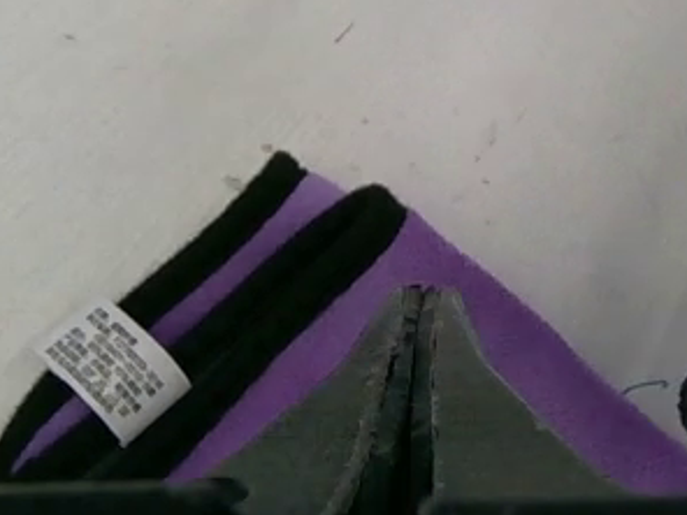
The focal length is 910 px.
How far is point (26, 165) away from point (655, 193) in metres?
0.193

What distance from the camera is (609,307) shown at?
0.279 meters

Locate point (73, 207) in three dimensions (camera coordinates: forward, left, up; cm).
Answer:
(26.0, 7.3, 1.4)

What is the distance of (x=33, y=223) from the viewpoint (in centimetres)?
25.7

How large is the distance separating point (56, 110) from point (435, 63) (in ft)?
0.379

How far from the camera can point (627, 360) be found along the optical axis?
0.900ft

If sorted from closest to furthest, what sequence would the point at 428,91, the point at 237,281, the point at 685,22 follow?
the point at 237,281, the point at 428,91, the point at 685,22

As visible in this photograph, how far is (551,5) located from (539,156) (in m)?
0.060

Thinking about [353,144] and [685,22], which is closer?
[353,144]

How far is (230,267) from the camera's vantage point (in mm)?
242

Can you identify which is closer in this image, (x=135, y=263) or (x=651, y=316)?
(x=135, y=263)

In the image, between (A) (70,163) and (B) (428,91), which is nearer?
(A) (70,163)

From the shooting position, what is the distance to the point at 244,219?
0.244 m

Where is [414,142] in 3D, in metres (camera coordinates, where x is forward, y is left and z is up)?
(0.284, -0.022, 0.036)

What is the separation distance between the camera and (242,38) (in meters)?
0.284

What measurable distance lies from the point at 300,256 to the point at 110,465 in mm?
66

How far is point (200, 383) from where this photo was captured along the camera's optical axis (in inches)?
9.20

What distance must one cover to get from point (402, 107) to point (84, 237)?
101 millimetres

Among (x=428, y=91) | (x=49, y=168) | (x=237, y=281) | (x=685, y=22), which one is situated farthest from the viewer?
(x=685, y=22)

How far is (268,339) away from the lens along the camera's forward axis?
0.238 metres

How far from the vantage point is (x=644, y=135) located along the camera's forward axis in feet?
0.980

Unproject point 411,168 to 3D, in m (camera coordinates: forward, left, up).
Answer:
(0.281, -0.021, 0.028)

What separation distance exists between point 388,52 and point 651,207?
0.332 ft
